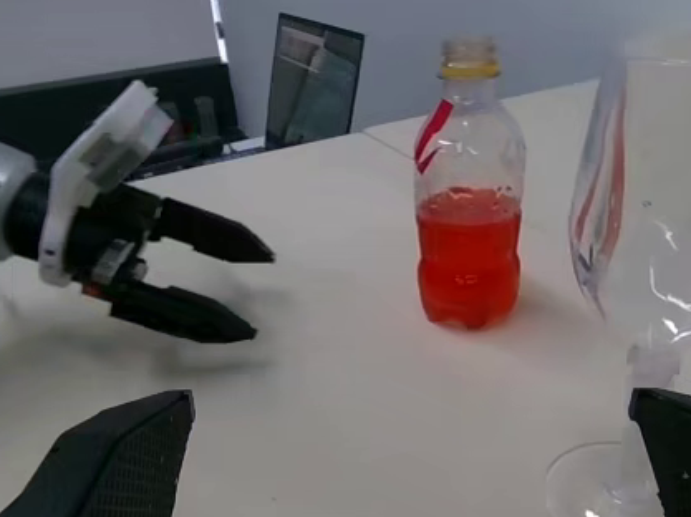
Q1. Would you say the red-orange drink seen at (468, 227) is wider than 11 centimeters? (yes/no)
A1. No

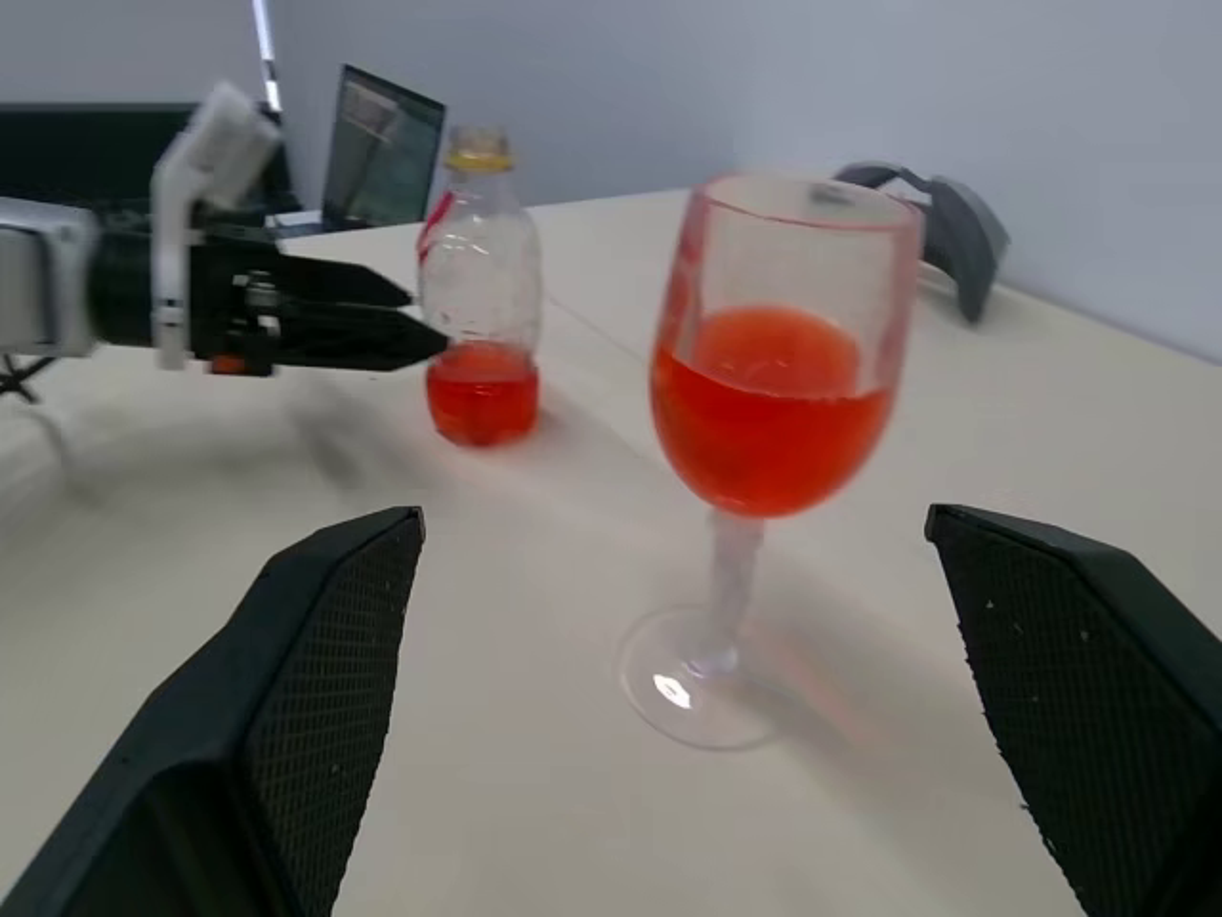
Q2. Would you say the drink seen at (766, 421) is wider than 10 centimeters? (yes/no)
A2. No

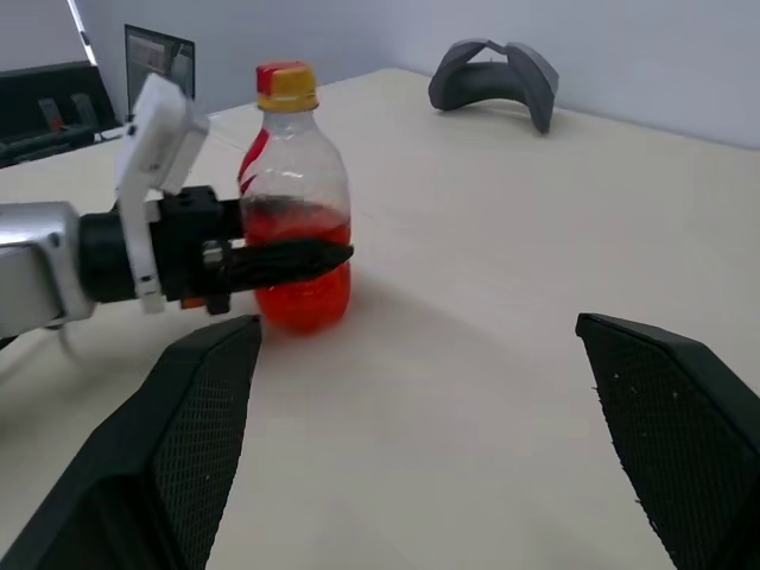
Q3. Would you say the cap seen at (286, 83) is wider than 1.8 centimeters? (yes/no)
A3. Yes

